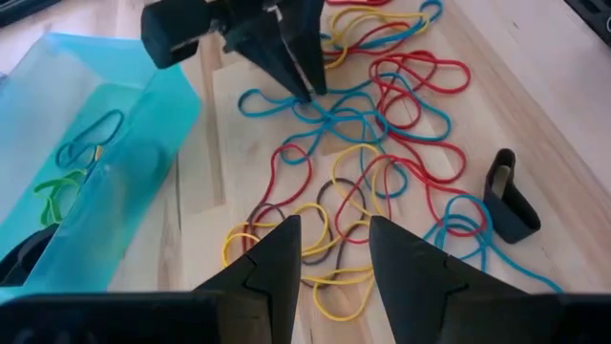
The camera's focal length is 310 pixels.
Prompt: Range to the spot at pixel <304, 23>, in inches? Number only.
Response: 9.2

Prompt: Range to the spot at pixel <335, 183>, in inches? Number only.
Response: 9.4

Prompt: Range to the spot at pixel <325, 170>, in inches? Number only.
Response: 9.7

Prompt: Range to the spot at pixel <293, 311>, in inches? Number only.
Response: 3.4

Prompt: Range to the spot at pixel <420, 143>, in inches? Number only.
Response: 9.2

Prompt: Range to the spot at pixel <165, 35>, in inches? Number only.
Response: 7.2

